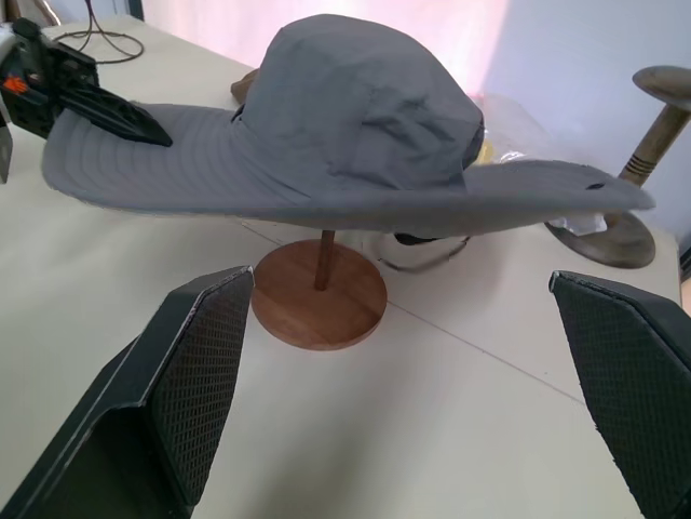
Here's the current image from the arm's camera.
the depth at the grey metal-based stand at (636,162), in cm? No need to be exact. 48 cm
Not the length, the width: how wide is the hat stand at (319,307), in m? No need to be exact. 0.13 m
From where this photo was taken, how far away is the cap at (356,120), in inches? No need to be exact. 10 in
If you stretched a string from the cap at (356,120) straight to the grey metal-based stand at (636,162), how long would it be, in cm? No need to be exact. 41 cm
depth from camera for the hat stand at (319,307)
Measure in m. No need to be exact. 0.39 m
